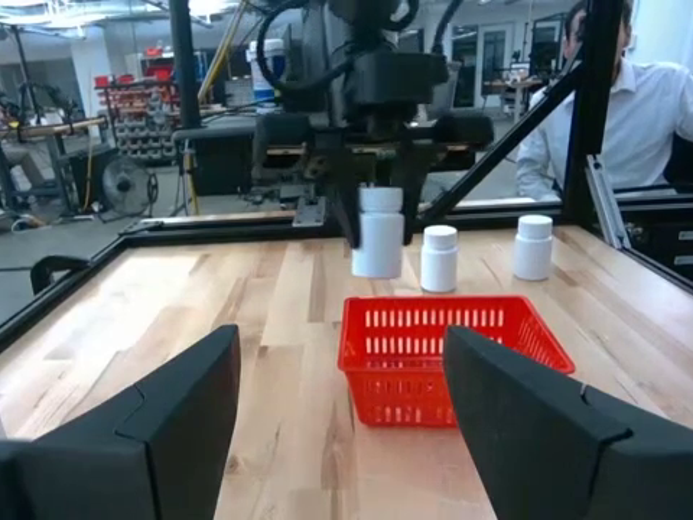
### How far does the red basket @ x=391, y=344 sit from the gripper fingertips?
364 mm

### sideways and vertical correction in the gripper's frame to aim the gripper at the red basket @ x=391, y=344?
right 78 mm and down 175 mm

